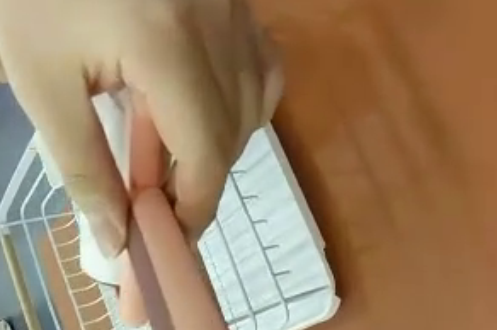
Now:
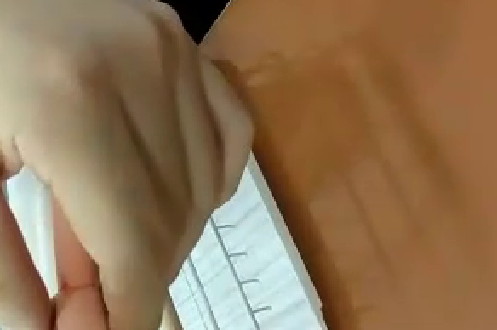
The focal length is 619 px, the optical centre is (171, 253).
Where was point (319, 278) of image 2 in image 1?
[322, 220]
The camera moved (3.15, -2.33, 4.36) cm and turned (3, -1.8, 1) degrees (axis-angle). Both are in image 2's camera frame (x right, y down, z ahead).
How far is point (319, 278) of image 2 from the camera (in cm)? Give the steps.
Same point in image 1: (322, 220)
Lens distortion: small
Without the rotation = (322, 220) rotated by (-3, 1.8, -1) degrees = (342, 249)
Shift in y = 249 - 278 = -29 px
Pixels from centre = 249 - 253 = -4 px
Depth = (focal length × move down - pixels from centre × move ahead) / shift = (619 × (-2.33) - (-4) × 4.36) / (-29) = (-1442.27 - (-17.44)) / (-29) = -1424.83 / (-29) = 49.1 cm
